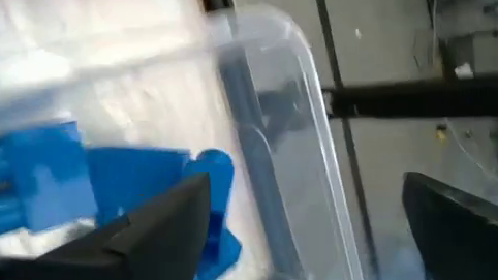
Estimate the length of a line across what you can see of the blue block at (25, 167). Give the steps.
Actual size ≈ 5.9 cm
Endpoints: (15, 132), (43, 230)
Size in the image = √((43 − 15)² + (230 − 132)²) = 102 px
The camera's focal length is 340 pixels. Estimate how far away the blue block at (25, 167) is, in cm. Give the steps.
Depth = focal length × actual size / size in the image = 340 × 5.9 / 102 = 19.7 cm
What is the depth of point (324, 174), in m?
0.203
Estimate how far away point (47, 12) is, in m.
0.229
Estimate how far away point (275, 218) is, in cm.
36.0
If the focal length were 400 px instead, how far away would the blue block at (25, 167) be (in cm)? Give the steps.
Depth = focal length × actual size / size in the image = 400 × 5.9 / 102 = 23.1 cm
